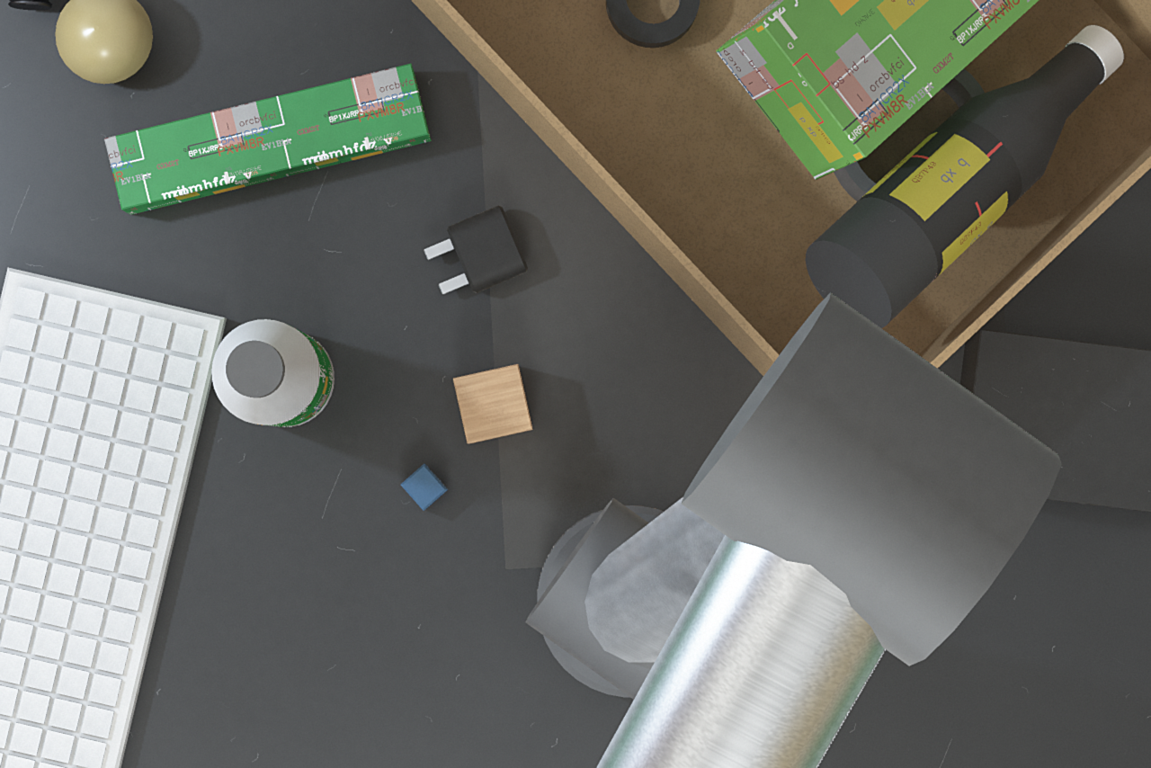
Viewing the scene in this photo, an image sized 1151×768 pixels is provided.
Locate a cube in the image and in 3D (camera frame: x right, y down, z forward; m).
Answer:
(493, 404), at (-0.047, 0.012, 1.572)

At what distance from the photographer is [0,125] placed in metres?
1.612

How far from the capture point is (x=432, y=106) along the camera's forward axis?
1615mm

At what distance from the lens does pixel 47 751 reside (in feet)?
5.203

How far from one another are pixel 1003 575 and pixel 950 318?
0.154m

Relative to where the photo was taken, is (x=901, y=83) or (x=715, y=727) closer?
(x=715, y=727)

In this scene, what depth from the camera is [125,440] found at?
1.594 metres

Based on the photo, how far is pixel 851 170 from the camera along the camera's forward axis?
1566 mm

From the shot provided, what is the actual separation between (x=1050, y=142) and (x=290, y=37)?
448 millimetres

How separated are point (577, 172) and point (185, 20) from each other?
0.823 ft

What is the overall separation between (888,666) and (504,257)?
330 millimetres

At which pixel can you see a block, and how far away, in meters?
(423, 486), 1.590 meters

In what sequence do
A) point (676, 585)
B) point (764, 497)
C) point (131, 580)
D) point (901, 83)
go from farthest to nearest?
point (131, 580) > point (901, 83) > point (676, 585) > point (764, 497)

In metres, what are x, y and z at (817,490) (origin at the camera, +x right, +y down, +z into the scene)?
(0.076, 0.033, 0.852)

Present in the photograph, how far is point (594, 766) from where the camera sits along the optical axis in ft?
5.270

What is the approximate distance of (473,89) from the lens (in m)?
1.616

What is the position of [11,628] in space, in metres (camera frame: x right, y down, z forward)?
(-0.328, 0.142, 1.587)

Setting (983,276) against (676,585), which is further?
(983,276)

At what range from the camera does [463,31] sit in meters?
1.496
